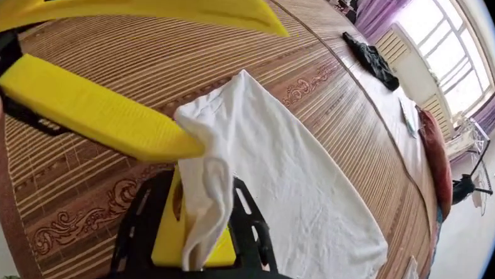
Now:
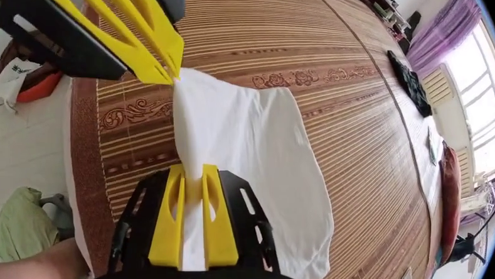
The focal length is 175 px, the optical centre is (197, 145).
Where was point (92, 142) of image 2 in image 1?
[34, 269]
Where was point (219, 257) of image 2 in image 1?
on the gripper
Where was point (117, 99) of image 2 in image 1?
[38, 215]
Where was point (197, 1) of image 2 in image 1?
[110, 38]
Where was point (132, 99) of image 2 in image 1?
[52, 213]
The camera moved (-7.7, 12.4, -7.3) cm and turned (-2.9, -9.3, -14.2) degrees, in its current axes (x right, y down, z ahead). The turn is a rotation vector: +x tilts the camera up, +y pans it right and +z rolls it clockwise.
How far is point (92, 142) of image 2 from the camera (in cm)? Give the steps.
Match in image 1: (34, 269)
Lens distortion: too large to triangulate
Depth by eye ≈ 27.8 cm
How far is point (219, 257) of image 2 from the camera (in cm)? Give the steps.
Match in image 1: it moves with the camera, so can't triangulate
Depth by eye ≈ 5.9 cm
